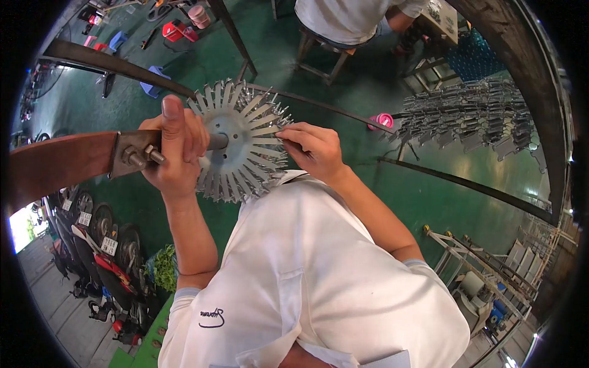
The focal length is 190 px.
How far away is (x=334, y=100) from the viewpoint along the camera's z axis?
1479 mm

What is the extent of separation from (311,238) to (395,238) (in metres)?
0.20

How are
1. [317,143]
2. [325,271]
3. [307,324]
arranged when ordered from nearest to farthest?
[307,324] < [325,271] < [317,143]

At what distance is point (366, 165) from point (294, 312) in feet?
5.21

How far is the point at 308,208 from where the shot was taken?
0.958 feet

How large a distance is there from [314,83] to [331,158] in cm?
137.1

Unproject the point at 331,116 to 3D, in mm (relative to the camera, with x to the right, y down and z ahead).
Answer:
(301, -576, 1578)

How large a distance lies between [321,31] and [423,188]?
166.8cm

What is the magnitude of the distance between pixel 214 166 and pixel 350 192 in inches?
9.98

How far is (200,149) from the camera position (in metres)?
0.18

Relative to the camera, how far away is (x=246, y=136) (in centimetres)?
29.4

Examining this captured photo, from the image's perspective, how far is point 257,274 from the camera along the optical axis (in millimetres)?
202

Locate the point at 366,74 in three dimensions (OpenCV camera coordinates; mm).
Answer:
(656, -1026, 1493)

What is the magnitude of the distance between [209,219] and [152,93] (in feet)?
4.22

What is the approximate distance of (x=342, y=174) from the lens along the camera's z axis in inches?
13.57

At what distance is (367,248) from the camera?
0.20 metres

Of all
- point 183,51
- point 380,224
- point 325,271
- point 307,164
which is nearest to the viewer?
point 325,271

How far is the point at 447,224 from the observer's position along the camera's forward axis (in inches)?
70.96

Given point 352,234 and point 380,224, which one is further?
point 380,224

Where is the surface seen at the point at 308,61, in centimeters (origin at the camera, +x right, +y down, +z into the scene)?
(9.5, -100.2, 134.1)

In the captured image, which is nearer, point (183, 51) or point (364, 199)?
point (364, 199)

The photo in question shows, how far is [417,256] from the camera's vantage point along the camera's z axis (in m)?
0.31
